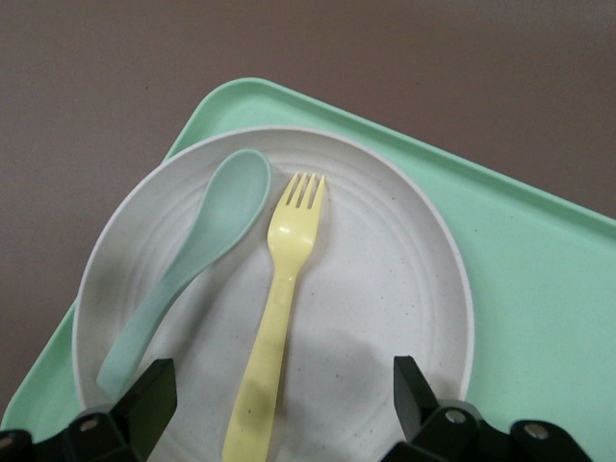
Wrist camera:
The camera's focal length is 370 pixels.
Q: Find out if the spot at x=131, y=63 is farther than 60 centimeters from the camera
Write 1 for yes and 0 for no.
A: 0
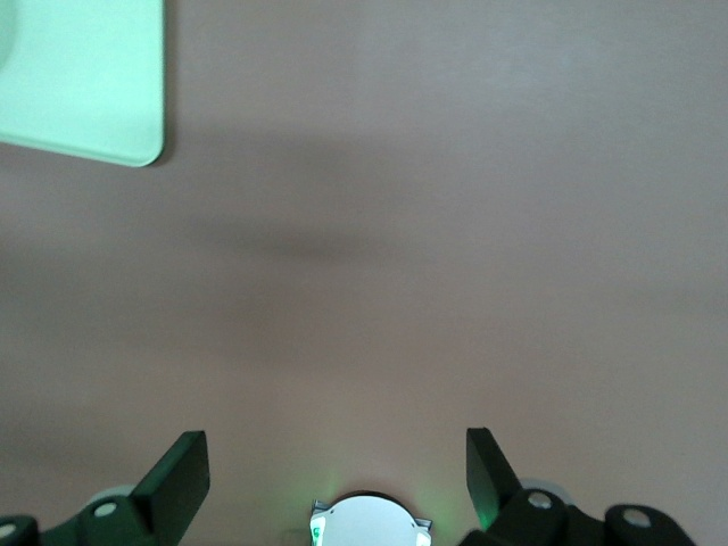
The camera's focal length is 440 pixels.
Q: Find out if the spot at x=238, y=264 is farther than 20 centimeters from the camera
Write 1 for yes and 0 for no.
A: 1
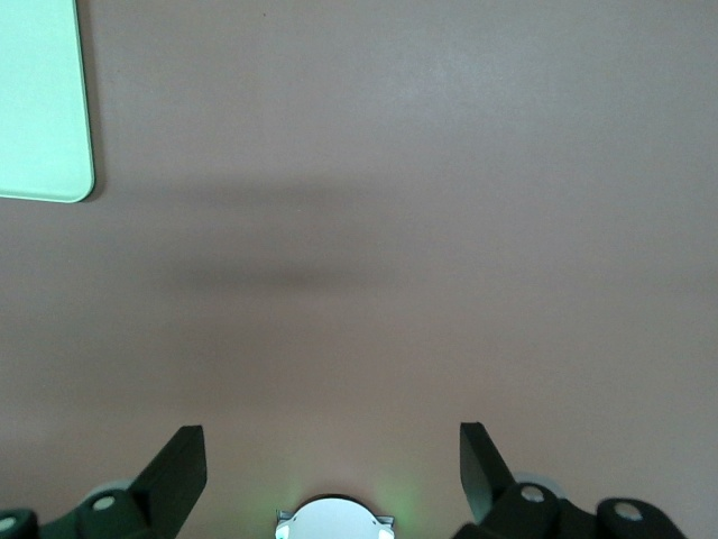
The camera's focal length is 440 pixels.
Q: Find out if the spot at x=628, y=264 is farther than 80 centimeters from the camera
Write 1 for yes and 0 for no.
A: 0
